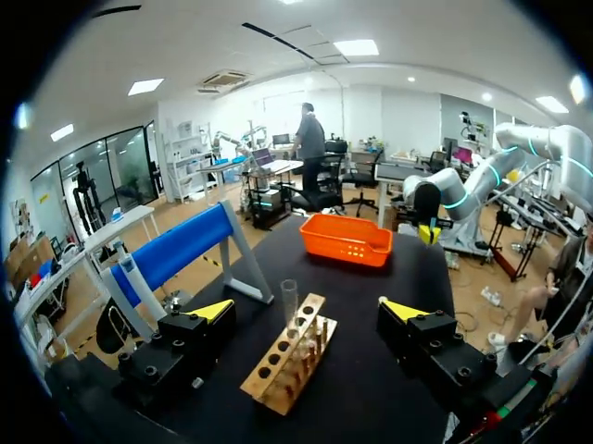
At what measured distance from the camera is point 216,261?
1.908 metres

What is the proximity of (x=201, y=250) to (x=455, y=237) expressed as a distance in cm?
252.0

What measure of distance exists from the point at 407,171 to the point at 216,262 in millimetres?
2284

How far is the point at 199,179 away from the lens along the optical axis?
4144mm

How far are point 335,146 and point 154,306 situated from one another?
2.703 meters

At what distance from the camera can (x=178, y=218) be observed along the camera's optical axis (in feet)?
9.889

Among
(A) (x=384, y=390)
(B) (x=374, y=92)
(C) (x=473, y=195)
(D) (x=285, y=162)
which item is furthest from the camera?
(B) (x=374, y=92)

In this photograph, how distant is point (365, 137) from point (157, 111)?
5.209 meters

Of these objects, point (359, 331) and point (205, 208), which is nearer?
point (359, 331)

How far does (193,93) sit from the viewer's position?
322.4 centimetres

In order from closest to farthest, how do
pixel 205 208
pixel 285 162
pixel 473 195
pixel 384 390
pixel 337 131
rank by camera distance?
pixel 384 390
pixel 473 195
pixel 285 162
pixel 205 208
pixel 337 131

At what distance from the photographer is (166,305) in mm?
1311

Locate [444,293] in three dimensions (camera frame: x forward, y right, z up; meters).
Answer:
(0.448, 0.399, -0.180)

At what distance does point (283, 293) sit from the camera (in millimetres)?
251

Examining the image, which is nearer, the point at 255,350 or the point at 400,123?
the point at 255,350

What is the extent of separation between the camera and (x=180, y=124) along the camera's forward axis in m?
3.347

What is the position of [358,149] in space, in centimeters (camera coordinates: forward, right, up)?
(409.4, 117.6, 187.8)

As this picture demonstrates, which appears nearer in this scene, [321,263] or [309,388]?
[309,388]

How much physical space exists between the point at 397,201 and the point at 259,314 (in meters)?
2.566

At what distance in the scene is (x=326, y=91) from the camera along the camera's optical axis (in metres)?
4.331

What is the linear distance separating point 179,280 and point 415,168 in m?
2.953

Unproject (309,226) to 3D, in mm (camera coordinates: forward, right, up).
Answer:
(697, 10, 20)

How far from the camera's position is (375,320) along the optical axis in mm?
414
